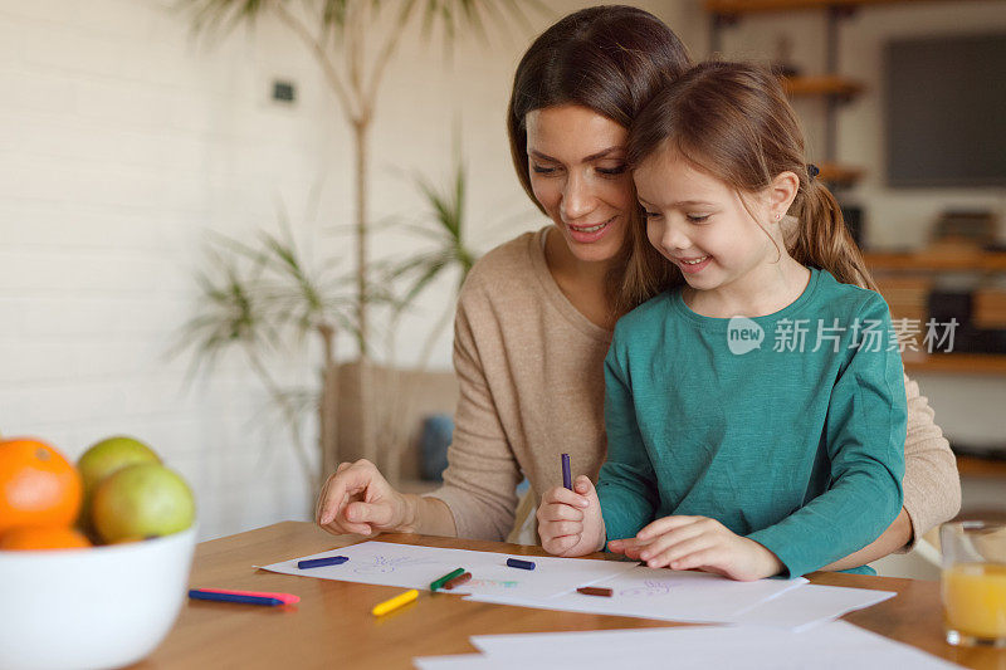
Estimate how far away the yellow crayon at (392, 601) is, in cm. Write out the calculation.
Edge pixels: (371, 614), (419, 592)
Physical size ≈ 4.7 cm
Size in the image = √((419 - 371)² + (614 - 592)²) = 53 px
Focal length ≈ 1090 px
Distance = focal length × physical size / size in the image = 1090 × 4.7 / 53 = 96.7 cm
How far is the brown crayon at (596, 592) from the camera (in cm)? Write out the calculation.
Edge pixels: (576, 590), (612, 593)
Physical size ≈ 3.4 cm
Size in the image = √((612 - 576)² + (593 - 590)²) = 36 px
Distance = focal length × physical size / size in the image = 1090 × 3.4 / 36 = 102.9 cm
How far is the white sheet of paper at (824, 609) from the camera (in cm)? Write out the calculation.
Edge pixels: (735, 624), (871, 589)
Physical size ≈ 12.4 cm
Size in the image = √((871 - 735)² + (624 - 589)²) = 140 px
Distance = focal length × physical size / size in the image = 1090 × 12.4 / 140 = 96.5 cm
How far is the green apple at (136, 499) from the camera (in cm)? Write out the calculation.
Edge pixels: (90, 504), (196, 503)
Physical size ≈ 7.6 cm
Size in the image = √((196 - 90)² + (504 - 503)²) = 106 px
Distance = focal length × physical size / size in the image = 1090 × 7.6 / 106 = 78.2 cm
